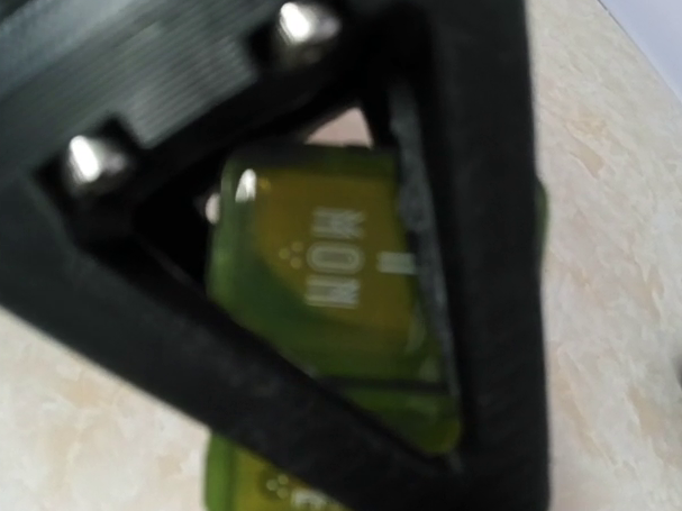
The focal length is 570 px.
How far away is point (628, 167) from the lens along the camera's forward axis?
44.2 centimetres

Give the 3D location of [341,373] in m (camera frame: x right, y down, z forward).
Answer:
(0.000, 0.014, 0.068)

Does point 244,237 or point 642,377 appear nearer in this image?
point 244,237

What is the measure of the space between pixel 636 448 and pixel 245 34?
0.347 metres

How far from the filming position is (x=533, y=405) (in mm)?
63

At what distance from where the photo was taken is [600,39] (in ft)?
1.785

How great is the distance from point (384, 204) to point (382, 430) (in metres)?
0.026

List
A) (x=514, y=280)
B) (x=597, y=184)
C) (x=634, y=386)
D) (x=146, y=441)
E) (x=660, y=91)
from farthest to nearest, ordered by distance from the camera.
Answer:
(x=660, y=91) → (x=597, y=184) → (x=634, y=386) → (x=146, y=441) → (x=514, y=280)

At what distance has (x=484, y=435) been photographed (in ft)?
0.206

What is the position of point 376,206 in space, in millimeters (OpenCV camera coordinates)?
(4, -6, 67)

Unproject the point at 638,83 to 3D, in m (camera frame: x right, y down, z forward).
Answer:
(0.298, -0.171, 0.521)

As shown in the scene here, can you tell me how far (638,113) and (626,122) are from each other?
0.100 ft

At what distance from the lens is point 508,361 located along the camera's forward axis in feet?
0.200

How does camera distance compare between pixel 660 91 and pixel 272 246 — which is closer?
pixel 272 246

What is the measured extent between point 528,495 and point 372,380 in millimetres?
24

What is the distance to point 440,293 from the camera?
64mm

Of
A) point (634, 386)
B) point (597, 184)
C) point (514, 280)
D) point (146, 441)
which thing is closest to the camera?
point (514, 280)

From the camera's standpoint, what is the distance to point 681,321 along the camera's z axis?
14.62 inches

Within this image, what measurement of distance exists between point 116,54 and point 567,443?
31.7 centimetres

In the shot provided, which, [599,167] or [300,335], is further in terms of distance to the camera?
[599,167]

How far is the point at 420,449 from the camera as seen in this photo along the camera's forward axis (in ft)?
0.219

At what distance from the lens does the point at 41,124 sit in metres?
0.044

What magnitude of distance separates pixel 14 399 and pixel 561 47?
522mm
